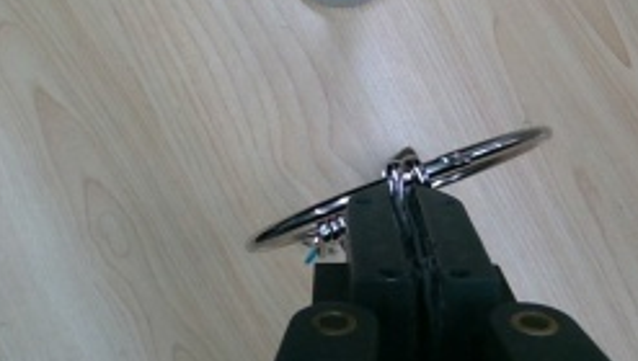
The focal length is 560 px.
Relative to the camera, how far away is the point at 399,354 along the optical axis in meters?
0.08

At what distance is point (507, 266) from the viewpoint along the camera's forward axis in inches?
10.98

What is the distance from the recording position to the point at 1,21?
307mm

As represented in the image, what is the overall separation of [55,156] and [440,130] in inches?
7.80

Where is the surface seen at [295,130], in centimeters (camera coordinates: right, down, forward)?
(-1.1, -2.6, 29.2)

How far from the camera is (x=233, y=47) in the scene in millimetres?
299

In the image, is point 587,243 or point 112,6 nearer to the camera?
point 587,243

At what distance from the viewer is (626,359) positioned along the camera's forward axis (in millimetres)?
271

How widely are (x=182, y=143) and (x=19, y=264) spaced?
0.332 feet

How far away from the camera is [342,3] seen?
0.970 ft

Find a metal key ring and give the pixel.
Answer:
(476,158)

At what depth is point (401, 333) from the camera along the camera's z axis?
7.9 centimetres

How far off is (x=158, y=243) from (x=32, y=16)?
0.14 metres

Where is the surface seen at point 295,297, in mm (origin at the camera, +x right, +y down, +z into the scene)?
(-11, 59, 281)

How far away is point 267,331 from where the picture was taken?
0.916 ft

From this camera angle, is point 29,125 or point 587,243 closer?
point 587,243

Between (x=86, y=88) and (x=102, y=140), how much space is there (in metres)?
0.03
